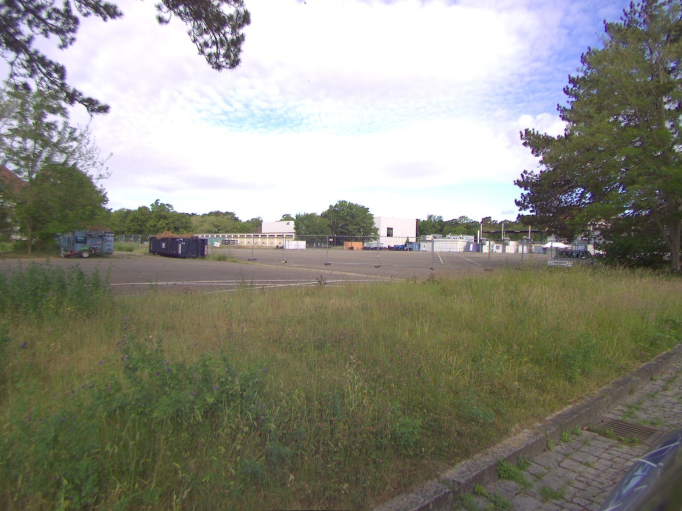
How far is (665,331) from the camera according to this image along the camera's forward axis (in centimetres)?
723

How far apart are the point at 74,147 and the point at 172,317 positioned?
23.4 meters

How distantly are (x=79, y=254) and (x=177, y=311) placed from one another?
925 inches

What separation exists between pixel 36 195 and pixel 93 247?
5.32m

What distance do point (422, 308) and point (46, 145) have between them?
24973 mm

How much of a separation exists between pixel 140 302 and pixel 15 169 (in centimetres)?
2241

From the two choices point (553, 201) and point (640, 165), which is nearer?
point (640, 165)

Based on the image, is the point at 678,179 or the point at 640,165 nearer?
the point at 678,179

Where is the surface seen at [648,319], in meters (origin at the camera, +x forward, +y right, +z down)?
(7.30, 5.01, 1.00)

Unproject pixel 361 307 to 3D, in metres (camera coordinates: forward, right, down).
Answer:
(7.57, 0.35, 0.88)

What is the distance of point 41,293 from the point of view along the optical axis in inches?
195

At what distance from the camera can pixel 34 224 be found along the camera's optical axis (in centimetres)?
2389

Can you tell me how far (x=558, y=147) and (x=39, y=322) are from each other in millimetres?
28314

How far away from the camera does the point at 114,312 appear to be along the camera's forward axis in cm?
556

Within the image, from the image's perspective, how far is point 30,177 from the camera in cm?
2398

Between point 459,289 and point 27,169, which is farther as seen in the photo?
point 27,169

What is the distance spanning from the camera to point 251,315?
648cm

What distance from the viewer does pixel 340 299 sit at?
26.6 feet

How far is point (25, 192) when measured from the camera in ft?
69.2

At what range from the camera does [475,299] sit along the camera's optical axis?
8.88m

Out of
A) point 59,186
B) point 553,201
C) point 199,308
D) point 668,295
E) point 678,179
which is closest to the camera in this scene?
point 199,308

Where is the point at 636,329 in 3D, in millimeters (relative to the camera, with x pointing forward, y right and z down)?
(7083, 4677, 1128)

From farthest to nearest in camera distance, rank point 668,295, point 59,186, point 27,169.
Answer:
point 59,186, point 27,169, point 668,295
